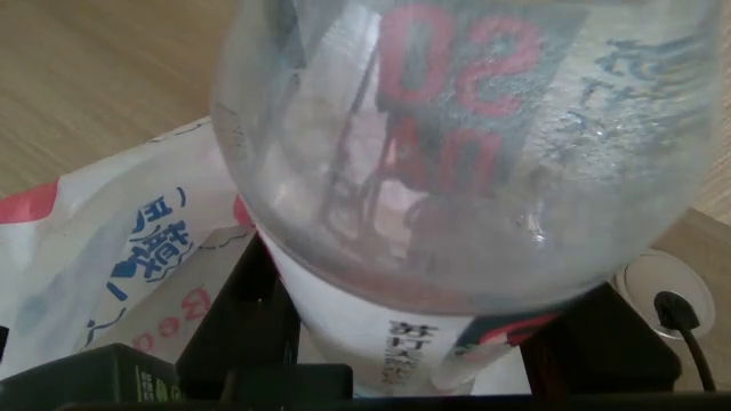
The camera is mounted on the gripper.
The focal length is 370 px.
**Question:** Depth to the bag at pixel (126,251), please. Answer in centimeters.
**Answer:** 19.8 cm

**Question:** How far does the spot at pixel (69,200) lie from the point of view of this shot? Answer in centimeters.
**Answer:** 12.8 cm

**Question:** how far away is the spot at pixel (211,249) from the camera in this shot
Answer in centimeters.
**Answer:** 23.5 cm

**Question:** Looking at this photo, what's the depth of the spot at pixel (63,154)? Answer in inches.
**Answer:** 8.4 in

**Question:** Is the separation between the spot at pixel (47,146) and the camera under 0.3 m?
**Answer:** yes

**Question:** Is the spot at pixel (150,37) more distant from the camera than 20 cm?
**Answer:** yes

